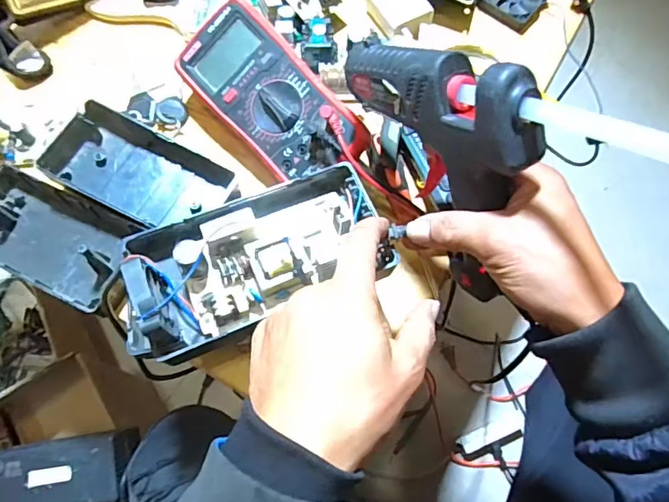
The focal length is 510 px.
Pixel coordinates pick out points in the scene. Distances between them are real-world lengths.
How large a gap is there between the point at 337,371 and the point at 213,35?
34.2cm

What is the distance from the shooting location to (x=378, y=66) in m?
0.339

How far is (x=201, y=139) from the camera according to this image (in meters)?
0.490

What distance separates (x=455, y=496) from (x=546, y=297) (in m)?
0.707

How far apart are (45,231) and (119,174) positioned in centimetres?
8.0

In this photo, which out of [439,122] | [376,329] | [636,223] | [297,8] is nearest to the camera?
[376,329]

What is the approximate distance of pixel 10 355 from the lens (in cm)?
89.8

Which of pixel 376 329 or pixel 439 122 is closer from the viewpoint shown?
pixel 376 329

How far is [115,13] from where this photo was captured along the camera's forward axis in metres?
0.539

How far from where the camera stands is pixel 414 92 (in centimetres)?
31.4

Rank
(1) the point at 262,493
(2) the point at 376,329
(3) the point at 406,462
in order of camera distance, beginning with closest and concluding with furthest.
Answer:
1. (1) the point at 262,493
2. (2) the point at 376,329
3. (3) the point at 406,462

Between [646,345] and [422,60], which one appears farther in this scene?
[422,60]

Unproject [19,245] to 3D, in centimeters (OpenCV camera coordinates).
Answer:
(-27.2, -0.5, 45.4)

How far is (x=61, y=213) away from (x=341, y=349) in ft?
1.094

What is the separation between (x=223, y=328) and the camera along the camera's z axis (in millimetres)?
345

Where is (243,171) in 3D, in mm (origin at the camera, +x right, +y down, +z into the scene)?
(-84, -73, 469)

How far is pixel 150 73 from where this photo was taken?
517 millimetres

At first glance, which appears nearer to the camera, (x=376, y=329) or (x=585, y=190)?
(x=376, y=329)

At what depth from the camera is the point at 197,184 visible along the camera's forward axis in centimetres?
46.2

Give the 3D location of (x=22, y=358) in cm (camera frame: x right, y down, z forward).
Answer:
(-52.8, 18.2, 89.5)

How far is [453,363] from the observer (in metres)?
0.958

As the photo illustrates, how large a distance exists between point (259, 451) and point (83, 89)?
1.410 feet

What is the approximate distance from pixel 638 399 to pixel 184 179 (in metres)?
0.390
